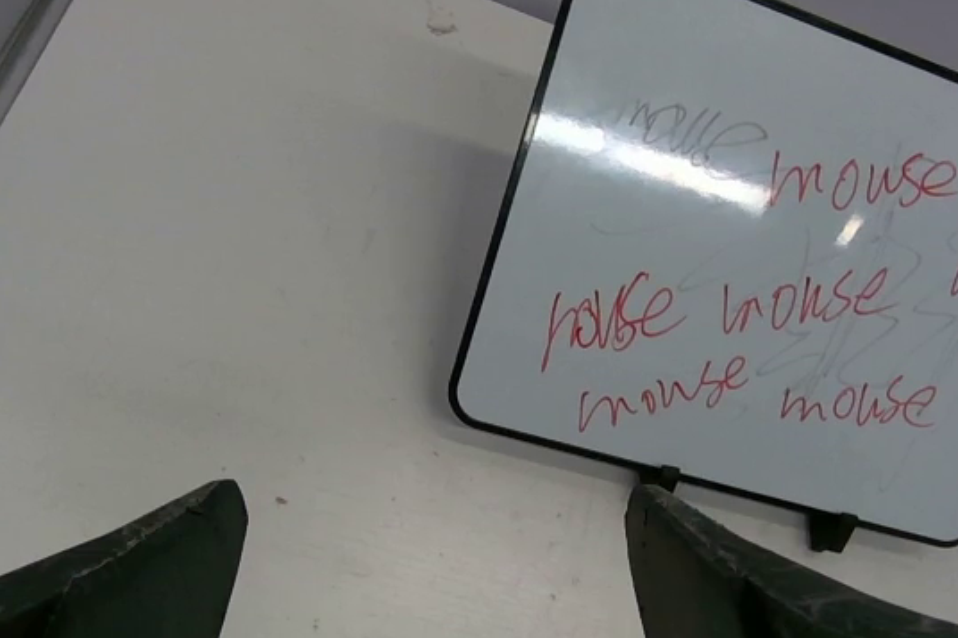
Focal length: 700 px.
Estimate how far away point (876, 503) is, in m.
0.508
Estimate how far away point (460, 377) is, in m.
0.449
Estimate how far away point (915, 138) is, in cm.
43.7
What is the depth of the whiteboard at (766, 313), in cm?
43.4
